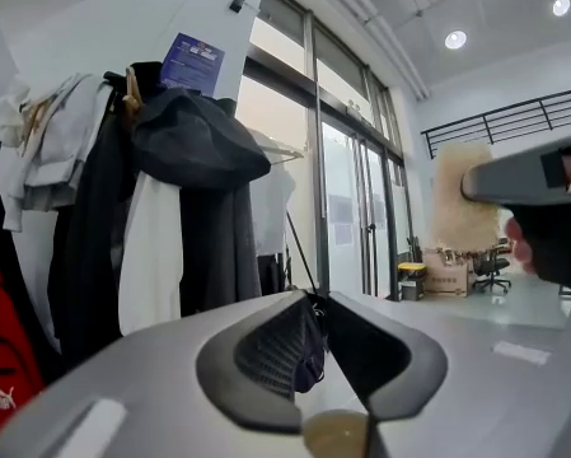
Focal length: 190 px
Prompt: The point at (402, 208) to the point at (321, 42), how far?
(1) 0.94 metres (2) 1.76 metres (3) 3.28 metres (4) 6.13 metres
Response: (3) 3.28 metres

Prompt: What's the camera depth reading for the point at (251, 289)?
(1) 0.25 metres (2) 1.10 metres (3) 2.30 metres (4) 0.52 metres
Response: (4) 0.52 metres

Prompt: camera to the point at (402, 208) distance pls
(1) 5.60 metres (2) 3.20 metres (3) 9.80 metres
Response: (2) 3.20 metres

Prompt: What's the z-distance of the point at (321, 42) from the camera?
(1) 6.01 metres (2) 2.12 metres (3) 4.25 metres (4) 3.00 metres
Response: (2) 2.12 metres

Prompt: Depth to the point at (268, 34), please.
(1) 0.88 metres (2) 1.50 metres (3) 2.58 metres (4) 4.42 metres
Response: (2) 1.50 metres

